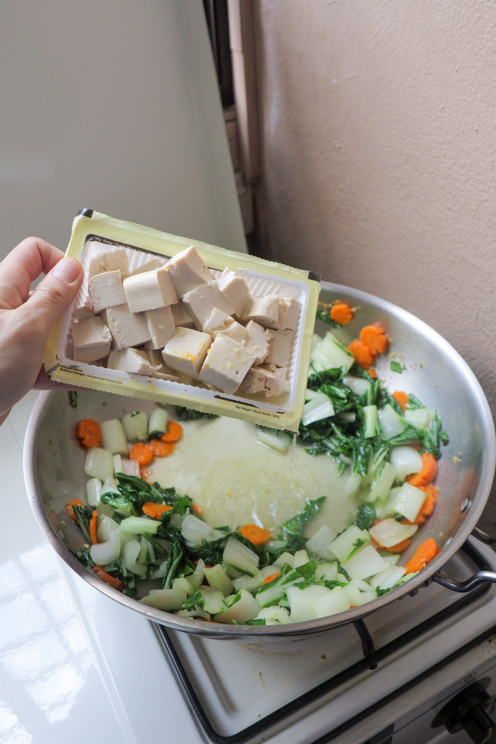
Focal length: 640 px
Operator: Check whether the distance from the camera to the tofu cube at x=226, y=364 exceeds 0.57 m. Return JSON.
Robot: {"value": false}
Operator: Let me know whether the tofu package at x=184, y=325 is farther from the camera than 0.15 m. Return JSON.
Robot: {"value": true}
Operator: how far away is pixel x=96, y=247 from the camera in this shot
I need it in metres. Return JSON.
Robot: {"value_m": 0.354}
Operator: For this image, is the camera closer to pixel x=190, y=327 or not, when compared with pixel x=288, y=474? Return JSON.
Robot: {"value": true}
